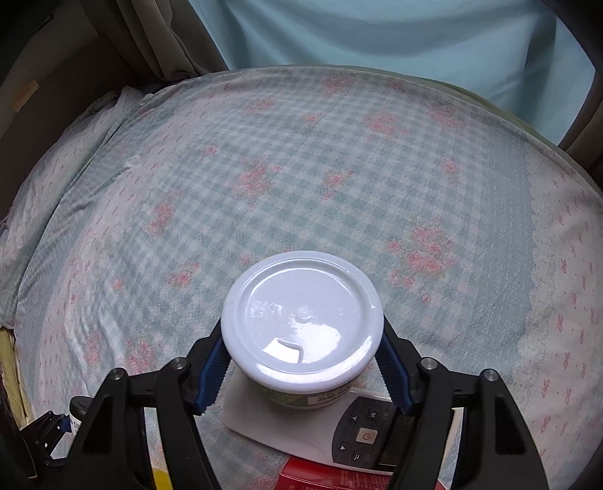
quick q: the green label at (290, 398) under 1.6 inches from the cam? No.
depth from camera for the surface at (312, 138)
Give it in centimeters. ~22.6 centimeters.
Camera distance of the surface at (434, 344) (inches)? ~5.1 inches.
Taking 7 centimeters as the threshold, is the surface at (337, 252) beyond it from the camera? Yes.
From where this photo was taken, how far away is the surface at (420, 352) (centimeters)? ~13.0 centimeters.
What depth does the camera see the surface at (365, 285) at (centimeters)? ~9.8 centimeters.
